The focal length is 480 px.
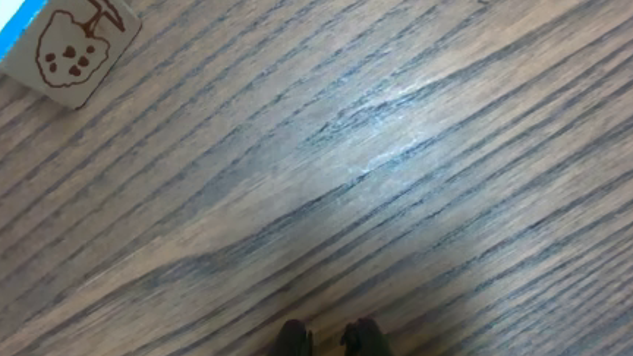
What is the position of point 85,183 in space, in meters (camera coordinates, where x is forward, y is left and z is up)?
(0.124, 0.060, -0.001)

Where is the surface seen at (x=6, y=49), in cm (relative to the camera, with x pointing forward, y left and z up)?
(9.8, 6.4, 2.7)

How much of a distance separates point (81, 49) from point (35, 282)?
60 mm

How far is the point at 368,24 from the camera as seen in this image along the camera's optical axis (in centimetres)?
12.3

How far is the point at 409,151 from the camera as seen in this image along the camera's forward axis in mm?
116

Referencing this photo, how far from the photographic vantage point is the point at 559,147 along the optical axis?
113 mm

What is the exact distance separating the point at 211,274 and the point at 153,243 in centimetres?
1.7

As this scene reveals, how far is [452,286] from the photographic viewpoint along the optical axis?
11.0cm

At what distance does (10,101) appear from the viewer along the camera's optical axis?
0.130m

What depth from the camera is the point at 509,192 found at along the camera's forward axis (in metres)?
0.112

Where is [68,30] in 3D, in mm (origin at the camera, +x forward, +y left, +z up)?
(108, 56, 34)

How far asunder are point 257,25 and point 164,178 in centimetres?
4.7

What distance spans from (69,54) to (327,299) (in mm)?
84

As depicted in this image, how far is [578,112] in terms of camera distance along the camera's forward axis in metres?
0.114

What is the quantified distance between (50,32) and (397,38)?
3.19 inches

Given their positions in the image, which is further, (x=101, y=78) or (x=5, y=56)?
(x=101, y=78)

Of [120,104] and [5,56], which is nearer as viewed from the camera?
[5,56]

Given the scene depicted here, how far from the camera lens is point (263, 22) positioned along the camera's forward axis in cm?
12.6

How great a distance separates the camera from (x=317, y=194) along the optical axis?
4.60 inches

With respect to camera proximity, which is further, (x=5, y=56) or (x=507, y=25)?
(x=507, y=25)

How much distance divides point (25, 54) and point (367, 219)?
0.275ft
